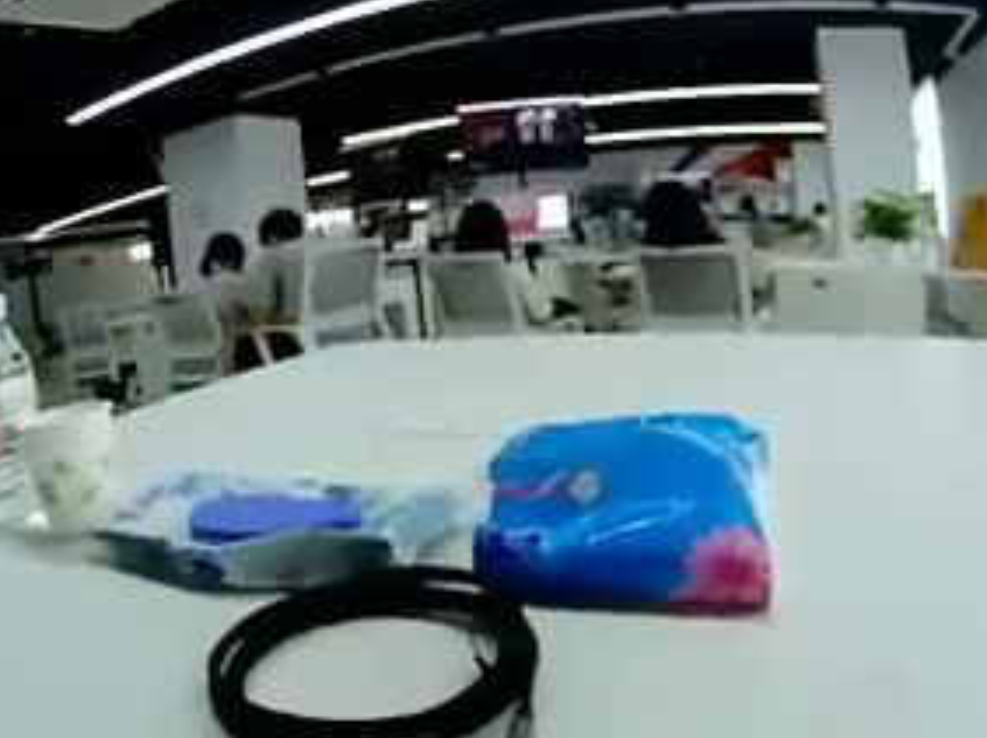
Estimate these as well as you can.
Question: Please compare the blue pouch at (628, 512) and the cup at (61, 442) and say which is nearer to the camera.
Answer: blue pouch

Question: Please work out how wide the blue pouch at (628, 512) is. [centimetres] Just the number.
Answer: 11.7

